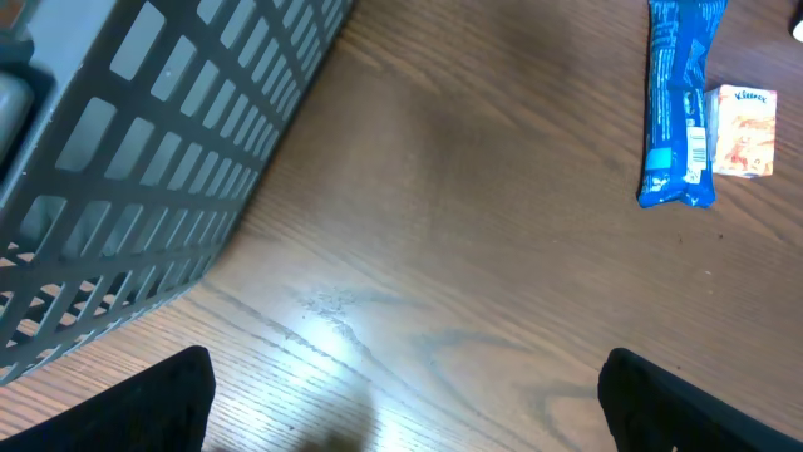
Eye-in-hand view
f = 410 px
Q: Right or left? Which way must the blue packet located at (679, 175) be moved for it to appear horizontally centred in the photo?
A: left
Q: The spot occupied by the blue packet located at (679, 175) is where the orange snack packet located at (743, 107) needs to end up; what move in the camera's left/right, up/down and forward/back directions gets it there? (Unit: millimeters)
A: 61 millimeters to the left, 60 millimeters down and 7 millimeters back
